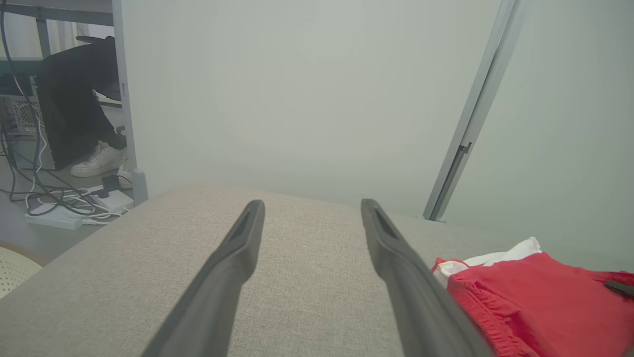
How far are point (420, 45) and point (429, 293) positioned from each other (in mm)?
715

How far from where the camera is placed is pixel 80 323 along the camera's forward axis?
202 millimetres

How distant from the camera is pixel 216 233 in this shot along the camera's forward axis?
0.34 meters

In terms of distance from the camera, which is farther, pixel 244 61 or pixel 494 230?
pixel 494 230

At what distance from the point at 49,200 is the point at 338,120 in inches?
46.94

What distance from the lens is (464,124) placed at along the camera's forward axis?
27.04 inches

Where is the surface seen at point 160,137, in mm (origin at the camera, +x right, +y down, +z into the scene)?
(-480, -158, 728)

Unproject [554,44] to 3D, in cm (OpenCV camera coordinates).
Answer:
(61.0, -37.1, 58.3)

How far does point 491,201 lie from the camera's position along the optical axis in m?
0.77

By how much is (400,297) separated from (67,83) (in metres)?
1.37

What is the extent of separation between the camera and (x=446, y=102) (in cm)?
66.1

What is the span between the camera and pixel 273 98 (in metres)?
0.67

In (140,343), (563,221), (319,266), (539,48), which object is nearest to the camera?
(140,343)

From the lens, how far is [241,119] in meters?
0.70

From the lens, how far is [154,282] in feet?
0.82

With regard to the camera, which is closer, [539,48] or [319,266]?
[319,266]

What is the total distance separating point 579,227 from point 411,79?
0.75m

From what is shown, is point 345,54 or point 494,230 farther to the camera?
point 494,230

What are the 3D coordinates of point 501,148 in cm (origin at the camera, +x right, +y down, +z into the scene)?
(54.6, -12.2, 70.2)

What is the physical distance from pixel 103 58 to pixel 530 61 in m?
1.50

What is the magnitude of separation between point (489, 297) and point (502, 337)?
0.04 m

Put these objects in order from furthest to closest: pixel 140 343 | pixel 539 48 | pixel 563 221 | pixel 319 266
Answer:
pixel 563 221, pixel 539 48, pixel 319 266, pixel 140 343

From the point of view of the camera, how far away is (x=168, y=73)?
652 mm
